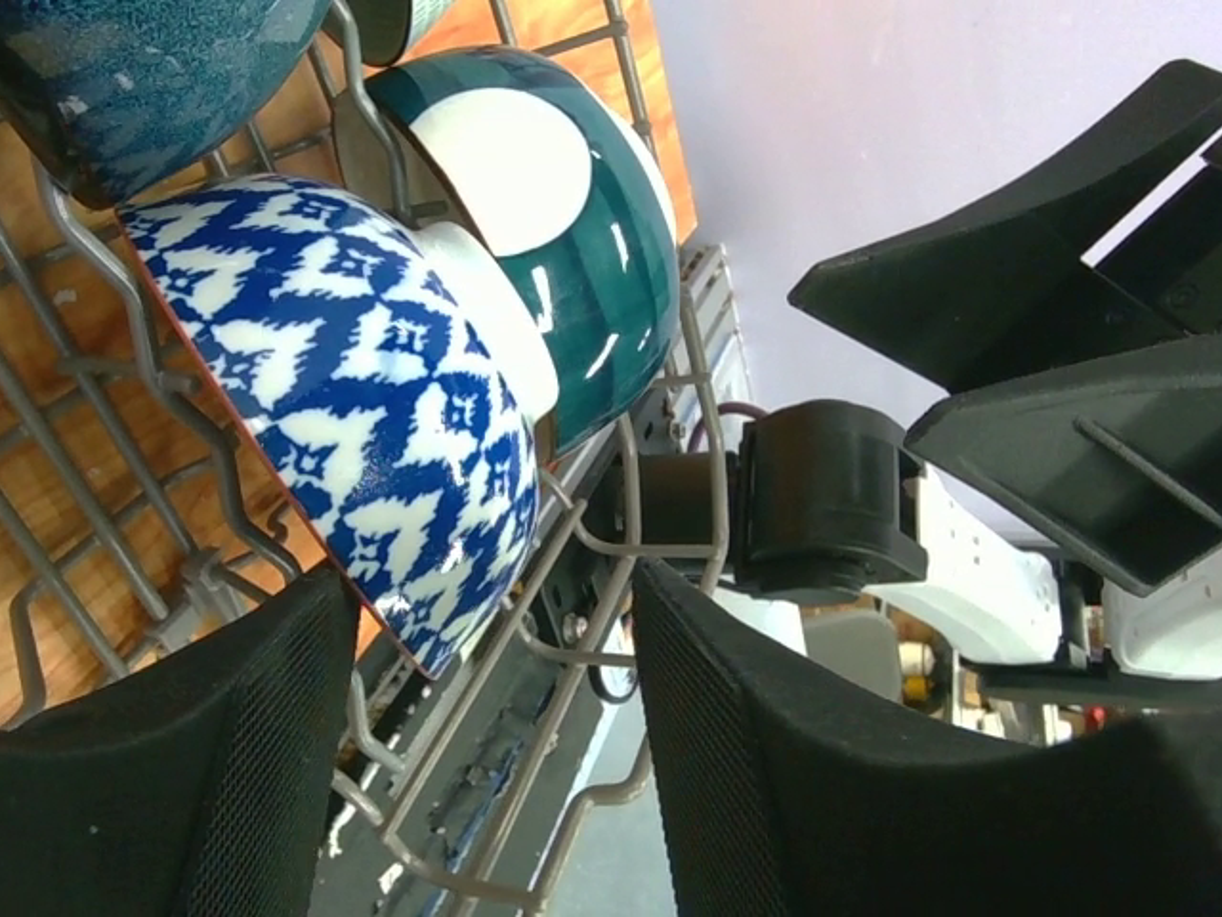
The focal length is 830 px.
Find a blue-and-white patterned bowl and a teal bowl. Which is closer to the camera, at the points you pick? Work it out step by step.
Blue-and-white patterned bowl: at (310, 300), depth ≈ 12.7 cm
Teal bowl: at (533, 163), depth ≈ 17.9 cm
Depths: 12.7 < 17.9
Answer: blue-and-white patterned bowl
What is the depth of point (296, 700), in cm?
9.8
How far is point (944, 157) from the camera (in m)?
0.561
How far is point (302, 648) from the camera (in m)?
0.103
